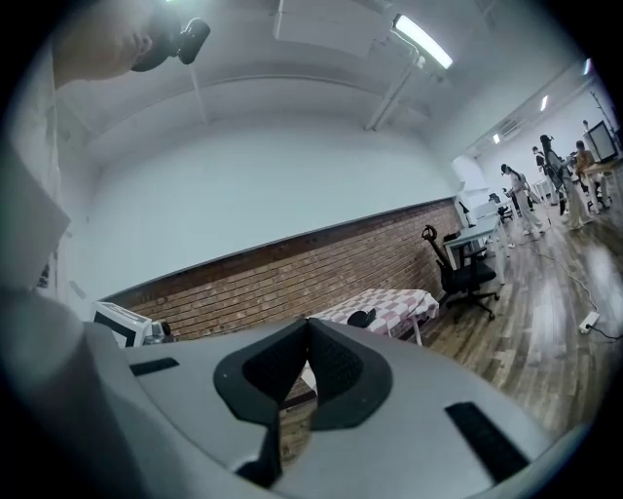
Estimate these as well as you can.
From the camera, how far is the spot at pixel (250,262)?
115.7 centimetres from the camera.
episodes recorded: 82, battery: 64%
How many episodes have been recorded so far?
82 episodes
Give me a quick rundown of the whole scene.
Wide fisheye view of an indoor workspace with a wood-look floor and a white wall that has brick along its lower part. A table with a checkered cloth and a black office chair sit near the wall, and several people are standing off to the right. Black gripper jaws on a grey body fill the bottom of the frame.
Is the spot at pixel (315,119) farther from the camera than the spot seen at (362,319), or is it the other way around?
It would be the spot at pixel (315,119).
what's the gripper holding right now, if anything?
Nothing, the jaws are empty
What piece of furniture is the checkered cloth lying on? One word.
Table
